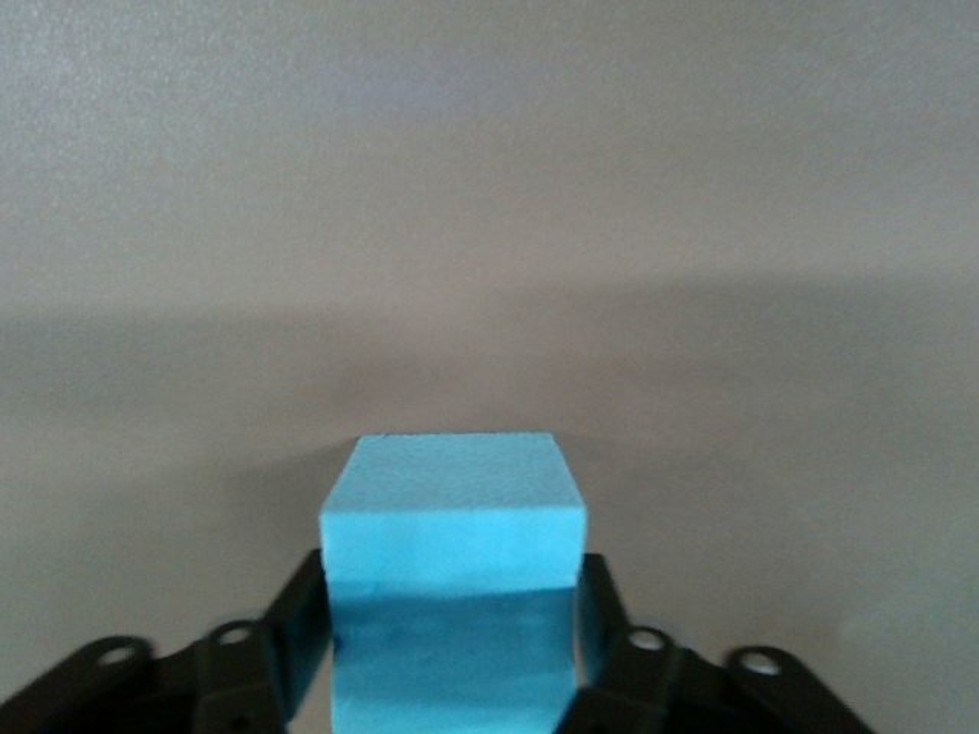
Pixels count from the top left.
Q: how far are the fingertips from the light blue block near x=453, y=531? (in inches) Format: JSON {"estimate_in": 1.4}
